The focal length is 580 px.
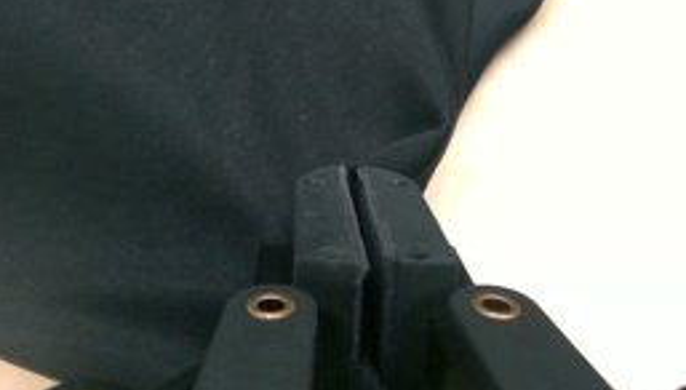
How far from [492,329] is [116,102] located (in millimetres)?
140

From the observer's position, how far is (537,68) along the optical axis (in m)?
0.217

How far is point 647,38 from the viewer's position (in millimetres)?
235

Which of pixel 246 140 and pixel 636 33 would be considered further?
pixel 636 33

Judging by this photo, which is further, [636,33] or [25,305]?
[636,33]

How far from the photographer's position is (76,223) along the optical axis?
0.505 ft

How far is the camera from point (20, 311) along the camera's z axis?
0.413ft

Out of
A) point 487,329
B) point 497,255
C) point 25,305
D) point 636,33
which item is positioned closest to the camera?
point 487,329

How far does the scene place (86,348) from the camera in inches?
4.81

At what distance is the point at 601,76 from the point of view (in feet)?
0.720

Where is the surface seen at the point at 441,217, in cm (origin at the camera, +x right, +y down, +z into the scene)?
(2.9, 0.7, 17.6)

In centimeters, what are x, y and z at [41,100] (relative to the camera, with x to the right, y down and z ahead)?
(-9.3, -2.9, 17.1)

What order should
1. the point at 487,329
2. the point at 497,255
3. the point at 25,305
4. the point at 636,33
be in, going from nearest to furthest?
the point at 487,329 < the point at 25,305 < the point at 497,255 < the point at 636,33

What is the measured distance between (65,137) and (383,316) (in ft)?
0.408

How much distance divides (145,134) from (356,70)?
0.236 feet

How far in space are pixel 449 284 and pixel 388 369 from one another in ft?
0.052

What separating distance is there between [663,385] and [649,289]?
0.090ft

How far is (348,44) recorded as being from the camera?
0.198m

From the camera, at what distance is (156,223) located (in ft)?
0.515

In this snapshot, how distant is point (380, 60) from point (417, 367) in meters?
0.129

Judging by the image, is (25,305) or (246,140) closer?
(25,305)

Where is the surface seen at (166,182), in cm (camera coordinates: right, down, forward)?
(-5.0, -0.3, 16.2)

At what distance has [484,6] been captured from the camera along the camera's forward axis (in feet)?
0.738
